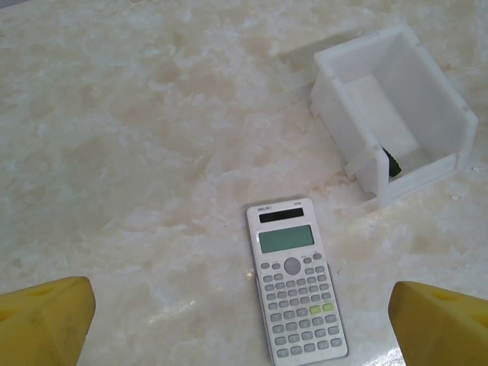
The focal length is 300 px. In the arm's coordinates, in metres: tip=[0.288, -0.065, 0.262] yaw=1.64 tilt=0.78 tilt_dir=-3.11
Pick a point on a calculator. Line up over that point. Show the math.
Calculator: at (303, 328)
Going straight down, the gripper lands at: (232, 290)
Gap right in the picture ≈ 0.075 m
Gap up in the picture ≈ -0.037 m
Picture right, in the arm's axes = (cos(yaw), sin(yaw)) = (cos(1.64), sin(1.64)) = (-0.069, 0.998)
Picture up, in the arm's axes = (-sin(yaw), cos(yaw)) = (-0.998, -0.069)
Move = gap right · picture right + gap up · picture up = 0.075 · (-0.069, 0.998) + (-0.037) · (-0.998, -0.069) = (0.032, 0.077) m
Target = tip + move = (0.288, -0.065) + (0.032, 0.077) = (0.320, 0.012) m
Distance to move = √(0.032² + 0.077²) = 0.083 m
Lined up before moving (within 0.02 m)? 0.083 ≥ 0.02, so no
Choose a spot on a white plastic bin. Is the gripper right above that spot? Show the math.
White plastic bin: at (382, 94)
Going straight down, the gripper lands at: (232, 290)
Gap right in the picture ≈ 0.200 m
Gap up in the picture ≈ 0.252 m
Picture right, in the arm's axes = (cos(yaw), sin(yaw)) = (cos(1.64), sin(1.64)) = (-0.069, 0.998)
Picture up, in the arm's axes = (-sin(yaw), cos(yaw)) = (-0.998, -0.069)
Move = gap right · picture right + gap up · picture up = 0.200 · (-0.069, 0.998) + 0.252 · (-0.998, -0.069) = (-0.265, 0.182) m
Target = tip + move = (0.288, -0.065) + (-0.265, 0.182) = (0.023, 0.117) m
Distance to move = √((-0.265)² + 0.182²) = 0.321 m
Lined up (within 0.02 m)? 0.321 ≥ 0.02, so no
